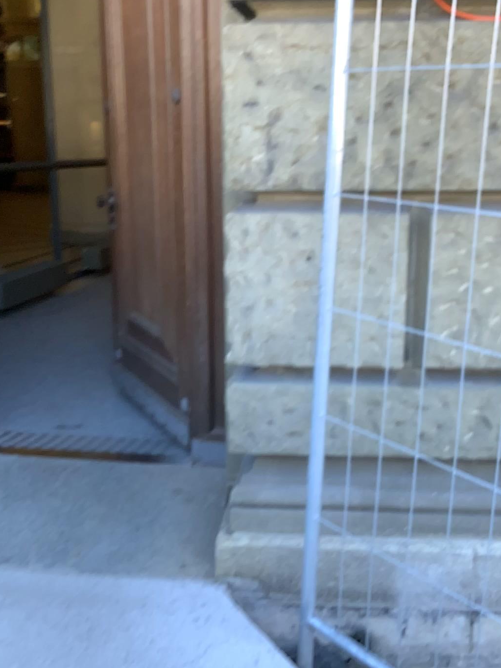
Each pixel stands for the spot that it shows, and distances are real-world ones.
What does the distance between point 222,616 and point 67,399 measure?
7.15ft

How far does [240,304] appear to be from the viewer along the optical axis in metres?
2.29

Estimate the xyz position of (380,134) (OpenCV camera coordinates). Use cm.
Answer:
(36, -54, 214)

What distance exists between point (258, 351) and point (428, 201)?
0.64 meters

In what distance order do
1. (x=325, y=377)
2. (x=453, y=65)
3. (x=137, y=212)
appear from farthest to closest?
(x=137, y=212), (x=325, y=377), (x=453, y=65)

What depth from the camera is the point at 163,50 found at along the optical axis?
311cm

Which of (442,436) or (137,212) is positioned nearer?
(442,436)

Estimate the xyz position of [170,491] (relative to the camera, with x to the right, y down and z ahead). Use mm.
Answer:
(-296, 587, 3000)

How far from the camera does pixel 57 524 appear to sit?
2797 mm

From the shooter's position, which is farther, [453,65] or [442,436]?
[442,436]

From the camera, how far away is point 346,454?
2.44 m

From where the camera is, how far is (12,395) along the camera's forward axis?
4291mm

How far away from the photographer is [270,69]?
212 centimetres

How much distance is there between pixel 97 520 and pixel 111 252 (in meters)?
1.63

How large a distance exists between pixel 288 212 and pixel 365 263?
264mm

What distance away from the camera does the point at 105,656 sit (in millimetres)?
2138

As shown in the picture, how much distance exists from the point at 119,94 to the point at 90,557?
7.18ft

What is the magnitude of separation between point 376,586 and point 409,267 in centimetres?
98

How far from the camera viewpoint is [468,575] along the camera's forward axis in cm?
225

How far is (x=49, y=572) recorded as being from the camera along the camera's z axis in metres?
2.51

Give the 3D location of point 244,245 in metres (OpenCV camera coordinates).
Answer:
(-0.02, -0.25, 2.24)

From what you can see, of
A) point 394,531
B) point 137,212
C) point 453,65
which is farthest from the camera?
point 137,212

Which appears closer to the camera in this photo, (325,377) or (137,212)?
(325,377)
